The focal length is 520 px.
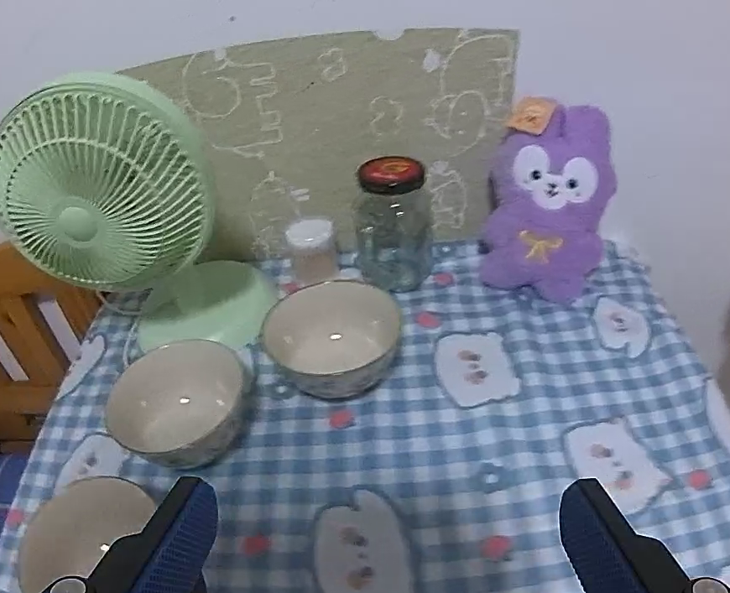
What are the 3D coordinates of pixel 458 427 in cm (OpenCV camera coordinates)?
(8.2, 11.4, 43.8)

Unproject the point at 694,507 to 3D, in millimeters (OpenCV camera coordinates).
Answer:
(273, 169, 339)

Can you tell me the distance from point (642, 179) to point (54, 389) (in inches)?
38.52

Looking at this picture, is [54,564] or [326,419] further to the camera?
[326,419]

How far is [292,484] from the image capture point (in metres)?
0.406

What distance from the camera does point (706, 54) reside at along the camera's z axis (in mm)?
483

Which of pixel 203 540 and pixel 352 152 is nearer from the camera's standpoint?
pixel 203 540

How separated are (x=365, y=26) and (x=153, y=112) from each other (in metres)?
0.263

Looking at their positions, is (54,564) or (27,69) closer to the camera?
(54,564)

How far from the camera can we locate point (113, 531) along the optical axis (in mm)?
332

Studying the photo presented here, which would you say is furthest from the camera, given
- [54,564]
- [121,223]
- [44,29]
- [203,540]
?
[44,29]

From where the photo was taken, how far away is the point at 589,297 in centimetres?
55.8

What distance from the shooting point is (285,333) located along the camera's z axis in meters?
0.475

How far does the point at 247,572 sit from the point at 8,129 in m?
0.396

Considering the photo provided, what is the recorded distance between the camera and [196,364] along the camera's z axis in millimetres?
449

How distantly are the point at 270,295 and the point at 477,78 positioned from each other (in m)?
0.342

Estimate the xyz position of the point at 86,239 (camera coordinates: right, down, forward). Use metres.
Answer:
(-0.229, -0.051, 0.380)

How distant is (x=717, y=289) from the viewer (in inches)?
27.91

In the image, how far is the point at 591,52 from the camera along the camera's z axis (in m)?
0.502

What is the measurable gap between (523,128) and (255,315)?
1.169ft

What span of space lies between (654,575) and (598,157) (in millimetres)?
518

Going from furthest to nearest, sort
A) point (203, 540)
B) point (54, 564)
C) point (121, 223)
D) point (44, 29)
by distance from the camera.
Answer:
1. point (44, 29)
2. point (121, 223)
3. point (54, 564)
4. point (203, 540)

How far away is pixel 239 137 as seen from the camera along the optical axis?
22.39 inches
